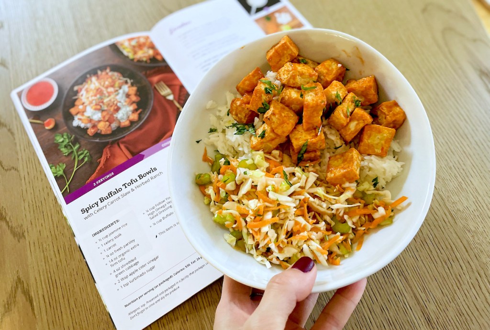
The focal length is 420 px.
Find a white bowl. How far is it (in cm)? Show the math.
Pixel: (398, 187)
Edges: (169, 175), (433, 146)
Size in pixels = sqrt((433 - 169)**2 + (175 - 146)**2) = 266 px
Actual size ~ 18.9 cm
Distance = focal length * actual size / size in pixels = 420 * 18.9 / 266 = 29.8 cm
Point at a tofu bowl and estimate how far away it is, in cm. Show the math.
Pixel: (300, 162)
Edges: (170, 195), (429, 124)
Size in pixels = sqrt((429 - 170)**2 + (195 - 124)**2) = 269 px
Actual size ~ 19.4 cm
Distance = focal length * actual size / size in pixels = 420 * 19.4 / 269 = 30.3 cm
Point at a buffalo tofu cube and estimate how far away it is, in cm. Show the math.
Pixel: (313, 105)
Edges: (311, 129), (314, 82)
Size in pixels = sqrt((314 - 311)**2 + (129 - 82)**2) = 47 px
Actual size ~ 3.3 cm
Distance = focal length * actual size / size in pixels = 420 * 3.3 / 47 = 29.5 cm
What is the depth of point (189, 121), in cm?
31.4
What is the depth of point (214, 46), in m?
0.425
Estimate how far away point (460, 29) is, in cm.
40.0
